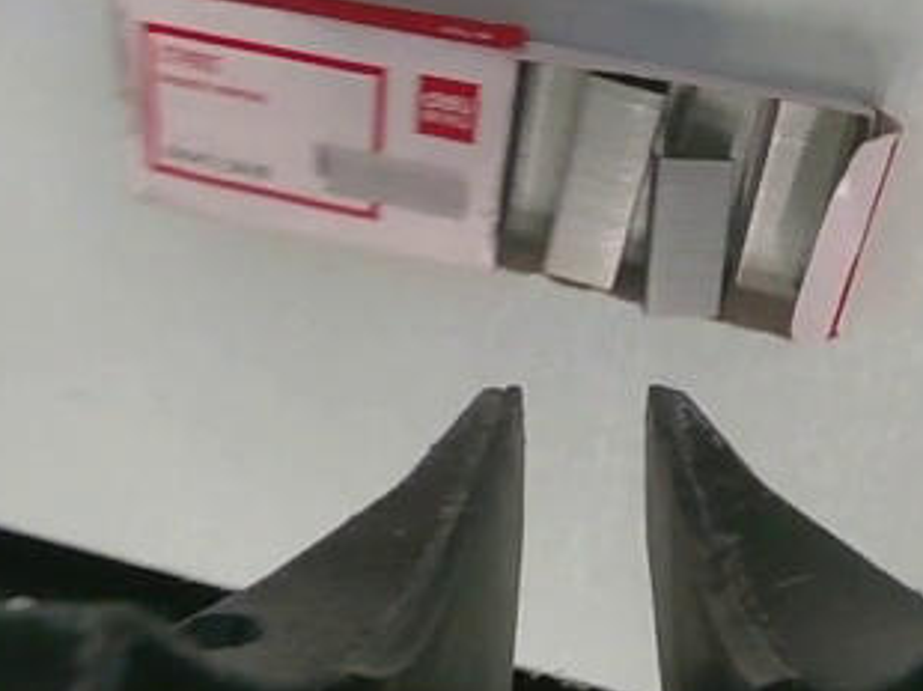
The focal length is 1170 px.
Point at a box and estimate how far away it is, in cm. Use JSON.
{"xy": [343, 120], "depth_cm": 18.9}
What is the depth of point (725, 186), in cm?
18.6
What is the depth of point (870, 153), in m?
0.174
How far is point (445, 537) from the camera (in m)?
0.095
